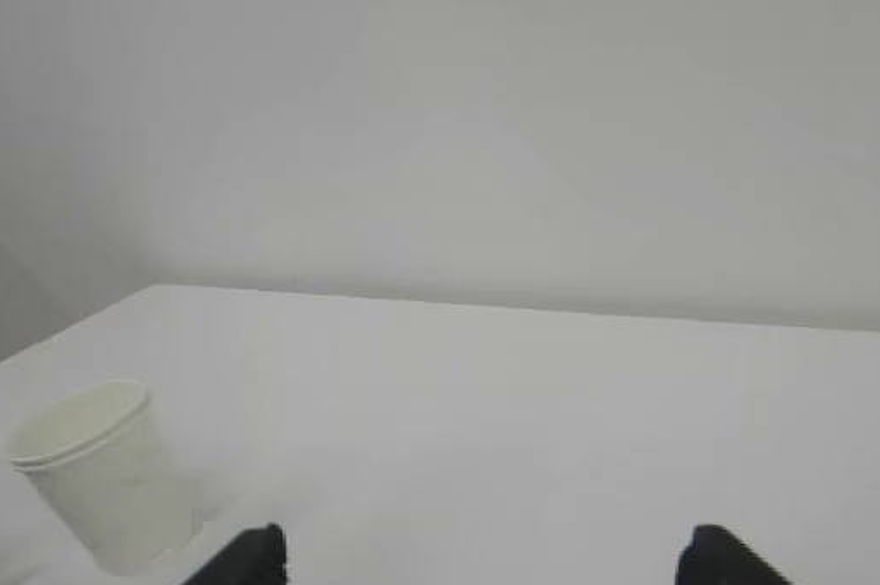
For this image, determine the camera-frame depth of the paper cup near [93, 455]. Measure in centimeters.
40.3 cm.
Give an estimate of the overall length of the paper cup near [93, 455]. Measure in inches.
3.8 in.
